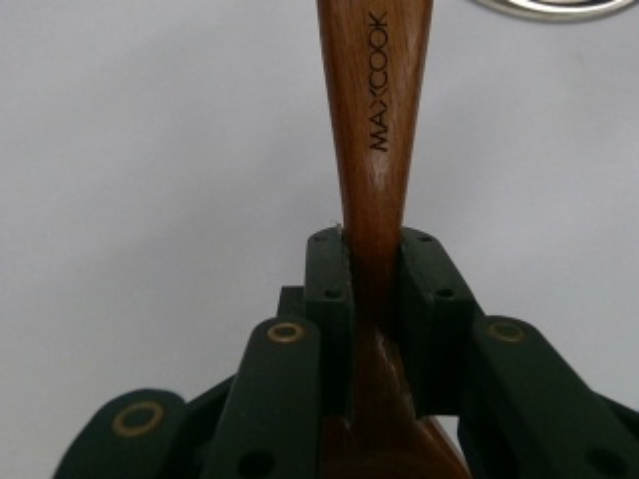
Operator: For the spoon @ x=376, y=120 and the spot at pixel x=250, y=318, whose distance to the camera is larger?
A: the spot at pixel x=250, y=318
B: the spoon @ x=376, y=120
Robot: A: the spot at pixel x=250, y=318
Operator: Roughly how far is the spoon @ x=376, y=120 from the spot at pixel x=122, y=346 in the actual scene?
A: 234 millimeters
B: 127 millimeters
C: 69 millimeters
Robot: B: 127 millimeters
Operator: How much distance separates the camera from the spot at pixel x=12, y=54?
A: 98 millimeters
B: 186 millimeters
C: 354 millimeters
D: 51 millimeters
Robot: B: 186 millimeters
